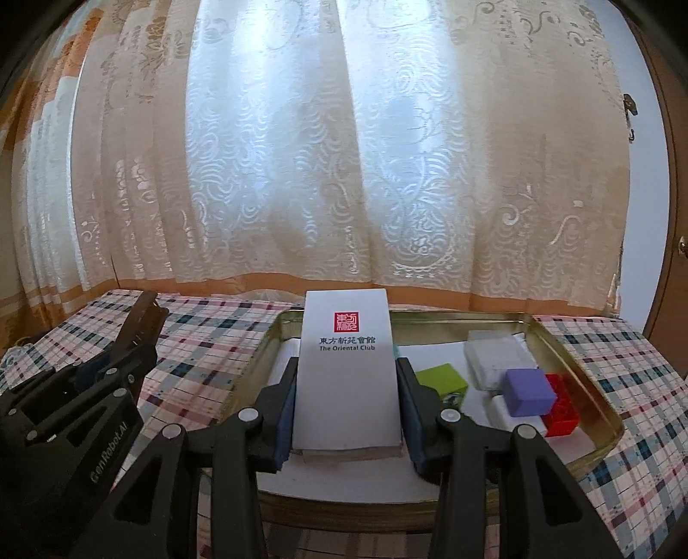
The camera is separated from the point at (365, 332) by 114 millimeters.
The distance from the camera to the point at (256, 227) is 397 millimeters.
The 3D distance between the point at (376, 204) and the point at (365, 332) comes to 265 millimeters.
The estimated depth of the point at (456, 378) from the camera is 195 millimeters.
